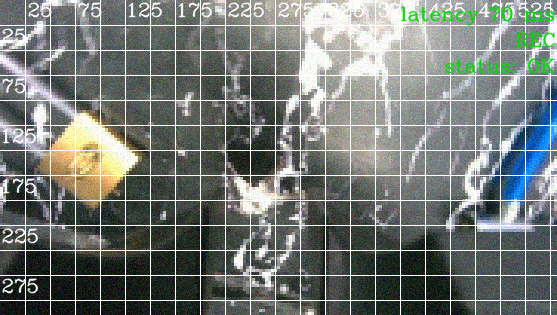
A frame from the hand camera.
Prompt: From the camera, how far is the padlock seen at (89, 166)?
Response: Roughly 185 millimetres.

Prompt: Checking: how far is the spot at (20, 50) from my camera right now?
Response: Roughly 175 millimetres.

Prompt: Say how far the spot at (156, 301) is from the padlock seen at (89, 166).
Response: Roughly 161 millimetres.

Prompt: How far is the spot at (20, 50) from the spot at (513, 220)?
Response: Roughly 344 millimetres.

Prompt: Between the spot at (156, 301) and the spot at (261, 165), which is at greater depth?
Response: The spot at (261, 165).

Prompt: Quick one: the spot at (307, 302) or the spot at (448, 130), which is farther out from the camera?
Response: The spot at (307, 302).

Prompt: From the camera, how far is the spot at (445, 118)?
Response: Roughly 184 millimetres.

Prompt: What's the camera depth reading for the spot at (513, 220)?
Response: Roughly 197 millimetres.

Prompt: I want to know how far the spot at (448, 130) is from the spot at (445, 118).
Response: Roughly 9 millimetres.

